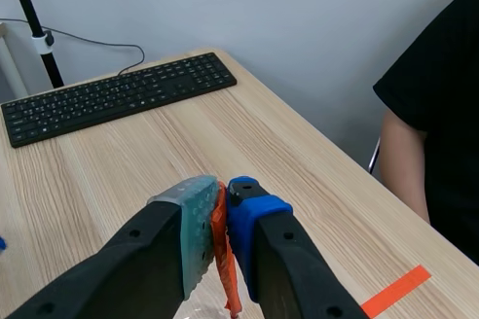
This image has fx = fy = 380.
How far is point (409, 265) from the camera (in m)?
0.500
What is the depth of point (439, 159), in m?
0.676
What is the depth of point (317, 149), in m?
0.654
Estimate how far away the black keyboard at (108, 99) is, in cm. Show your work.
Actual size ≈ 41.9 cm
Edges: (6, 126), (227, 69)
Size in pixels = √((227 − 6)² + (126 − 69)²) = 228 px
Depth = focal length × actual size ÷ size in pixels = 380 × 41.9 ÷ 228 = 69.8 cm
